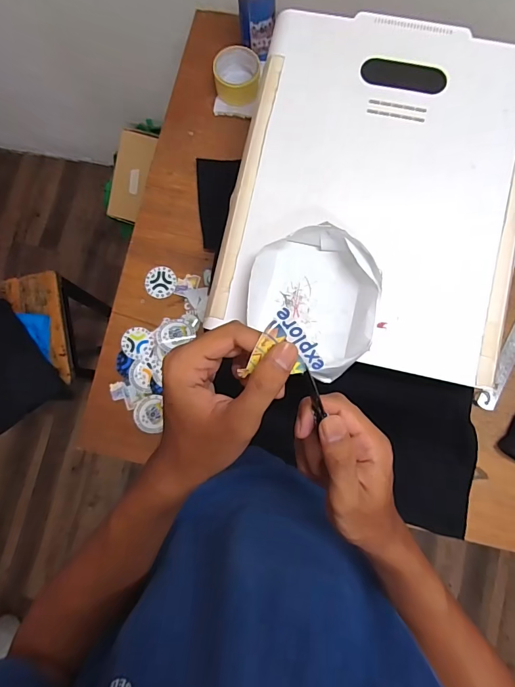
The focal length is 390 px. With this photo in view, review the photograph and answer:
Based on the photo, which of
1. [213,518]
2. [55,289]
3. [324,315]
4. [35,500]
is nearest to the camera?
[213,518]

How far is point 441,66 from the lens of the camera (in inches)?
22.38

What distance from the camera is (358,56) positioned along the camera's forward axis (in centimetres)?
57.5

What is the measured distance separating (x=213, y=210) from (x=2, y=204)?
4.637ft

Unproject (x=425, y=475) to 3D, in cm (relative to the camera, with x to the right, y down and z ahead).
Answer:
(27.2, 21.5, 63.7)

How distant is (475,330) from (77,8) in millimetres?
1676

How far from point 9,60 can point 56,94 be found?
0.169 meters

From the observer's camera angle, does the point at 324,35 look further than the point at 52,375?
No

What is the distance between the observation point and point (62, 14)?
1350 millimetres

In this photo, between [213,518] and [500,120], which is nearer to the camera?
[213,518]

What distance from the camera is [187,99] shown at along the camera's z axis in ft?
2.546

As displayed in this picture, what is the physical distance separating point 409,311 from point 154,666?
46.6 cm

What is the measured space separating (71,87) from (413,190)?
1.550m

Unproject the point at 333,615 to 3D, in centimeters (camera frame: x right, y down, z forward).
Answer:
(5.9, 21.2, 30.6)

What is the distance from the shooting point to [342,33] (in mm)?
582

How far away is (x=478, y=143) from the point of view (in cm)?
55.3

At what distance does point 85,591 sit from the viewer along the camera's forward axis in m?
0.302

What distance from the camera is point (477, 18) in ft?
2.759

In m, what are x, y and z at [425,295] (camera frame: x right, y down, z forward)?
(0.231, -0.065, 0.539)

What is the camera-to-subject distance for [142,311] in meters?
0.714

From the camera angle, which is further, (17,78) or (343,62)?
(17,78)

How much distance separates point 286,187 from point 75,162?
1429mm

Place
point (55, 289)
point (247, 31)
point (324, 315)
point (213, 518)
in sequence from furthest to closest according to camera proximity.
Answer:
point (55, 289)
point (247, 31)
point (324, 315)
point (213, 518)
